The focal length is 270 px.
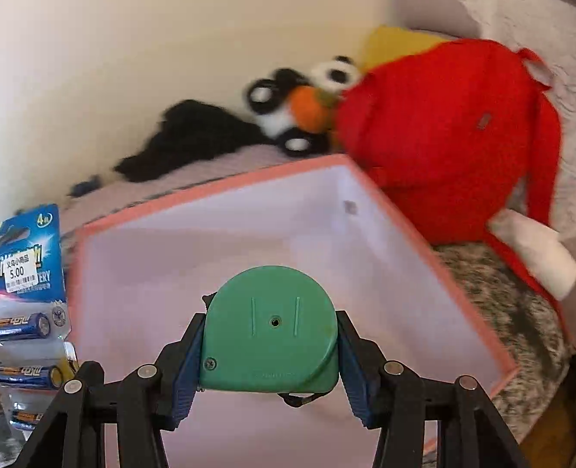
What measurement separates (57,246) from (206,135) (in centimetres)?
49.5

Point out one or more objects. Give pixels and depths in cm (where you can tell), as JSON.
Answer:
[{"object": "battery pack", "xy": [23, 270]}, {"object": "dark cloth", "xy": [190, 136], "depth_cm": 53.3}, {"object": "pink box", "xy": [207, 190], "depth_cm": 28.1}, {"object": "green tape measure", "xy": [272, 330], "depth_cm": 9.6}, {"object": "orange beak", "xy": [298, 105], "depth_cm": 48.3}, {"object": "red plush toy", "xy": [449, 131], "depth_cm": 32.2}]

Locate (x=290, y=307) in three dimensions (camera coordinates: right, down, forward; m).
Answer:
(0.001, 0.029, 0.101)

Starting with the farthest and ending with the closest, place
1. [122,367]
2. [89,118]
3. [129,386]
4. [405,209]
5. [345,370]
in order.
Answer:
[89,118] → [405,209] → [122,367] → [345,370] → [129,386]

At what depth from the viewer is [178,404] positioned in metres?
0.061

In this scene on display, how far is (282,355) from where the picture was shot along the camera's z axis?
91mm

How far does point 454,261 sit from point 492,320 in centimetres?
11.7

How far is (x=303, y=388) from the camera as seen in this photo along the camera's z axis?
8.5 centimetres

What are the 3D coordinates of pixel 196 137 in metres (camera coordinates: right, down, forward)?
(-0.198, -0.216, 0.534)

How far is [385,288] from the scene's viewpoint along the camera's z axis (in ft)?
0.974

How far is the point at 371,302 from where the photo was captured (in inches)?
12.18

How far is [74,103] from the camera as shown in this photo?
1.383 ft

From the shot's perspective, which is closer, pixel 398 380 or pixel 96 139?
pixel 398 380

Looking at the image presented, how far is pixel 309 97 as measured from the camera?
470mm

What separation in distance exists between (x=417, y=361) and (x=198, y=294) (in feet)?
0.928

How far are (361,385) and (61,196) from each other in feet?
2.756

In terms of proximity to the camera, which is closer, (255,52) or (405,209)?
(405,209)

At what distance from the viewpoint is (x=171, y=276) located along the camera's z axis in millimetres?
341
